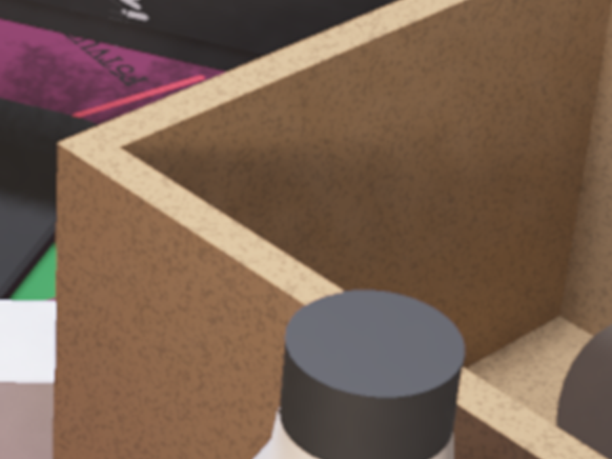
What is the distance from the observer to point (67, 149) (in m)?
0.713

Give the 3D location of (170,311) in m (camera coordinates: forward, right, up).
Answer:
(0.704, -0.039, -0.024)

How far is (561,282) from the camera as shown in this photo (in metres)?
0.941

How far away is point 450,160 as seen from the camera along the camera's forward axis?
0.847 meters

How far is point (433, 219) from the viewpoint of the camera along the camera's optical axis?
0.856 meters

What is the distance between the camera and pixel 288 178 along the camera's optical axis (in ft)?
2.572

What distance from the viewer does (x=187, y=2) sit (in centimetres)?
88.5

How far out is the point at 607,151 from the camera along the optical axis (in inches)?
35.54

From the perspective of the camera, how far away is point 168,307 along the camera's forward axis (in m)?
0.704

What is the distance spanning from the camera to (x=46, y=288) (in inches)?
37.28
